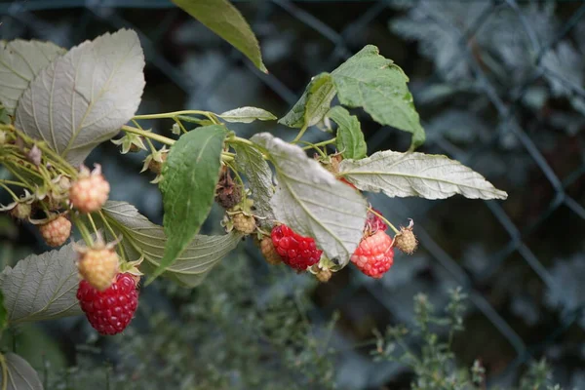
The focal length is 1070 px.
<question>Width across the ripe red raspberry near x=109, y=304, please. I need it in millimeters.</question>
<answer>19</answer>
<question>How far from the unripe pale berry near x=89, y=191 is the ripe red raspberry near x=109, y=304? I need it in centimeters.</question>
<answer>5.8</answer>
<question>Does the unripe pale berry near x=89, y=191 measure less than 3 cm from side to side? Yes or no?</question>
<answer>Yes</answer>
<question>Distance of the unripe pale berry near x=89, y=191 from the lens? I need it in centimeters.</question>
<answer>32.1</answer>
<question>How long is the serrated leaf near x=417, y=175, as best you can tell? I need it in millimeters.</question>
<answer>58</answer>
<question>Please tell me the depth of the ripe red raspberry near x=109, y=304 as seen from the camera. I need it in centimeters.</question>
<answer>36.5</answer>
